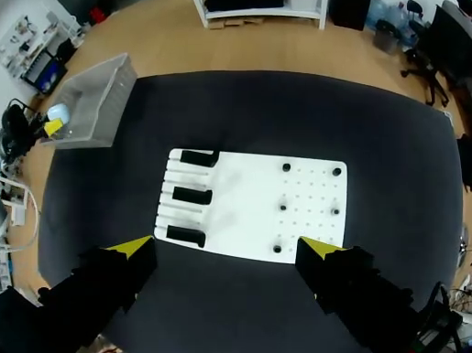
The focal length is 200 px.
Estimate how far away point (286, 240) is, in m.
0.260
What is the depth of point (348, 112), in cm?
29.6
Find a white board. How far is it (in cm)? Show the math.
Position in the image: (255, 202)
Endpoints: (246, 258), (256, 153)
Size in the image = √((256 - 246)² + (258 - 153)²) = 105 px
Actual size ≈ 16.1 cm
Depth = focal length × actual size / size in the image = 200 × 16.1 / 105 = 30.7 cm
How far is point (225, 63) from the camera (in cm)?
132.7
